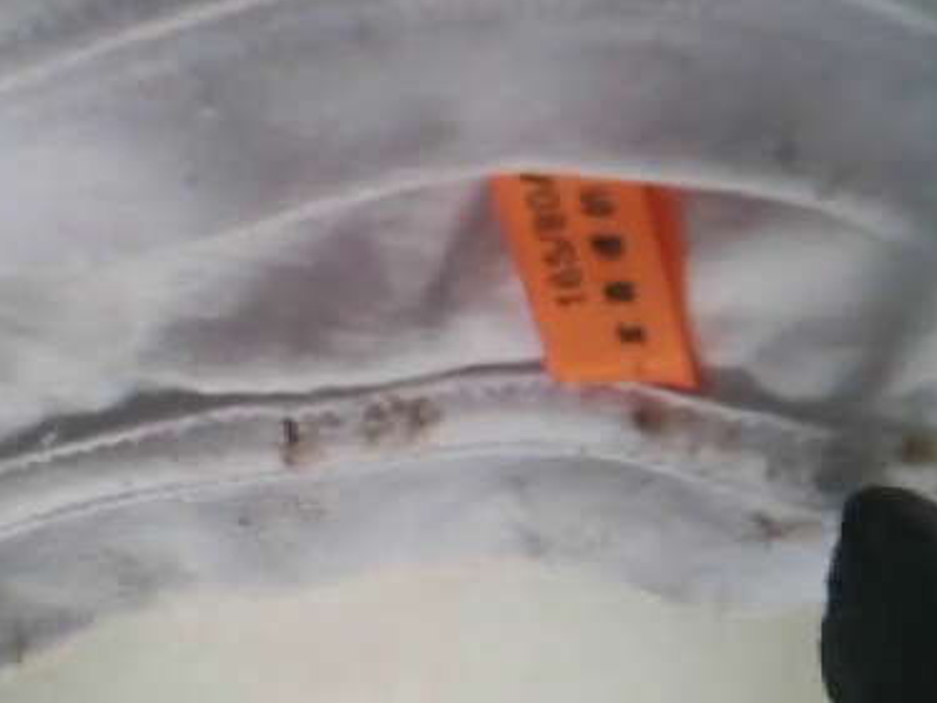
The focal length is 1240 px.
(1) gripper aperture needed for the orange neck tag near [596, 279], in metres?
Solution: Looks like 0.015 metres.
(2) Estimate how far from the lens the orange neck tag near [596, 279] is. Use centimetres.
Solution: Roughly 11.9 centimetres.
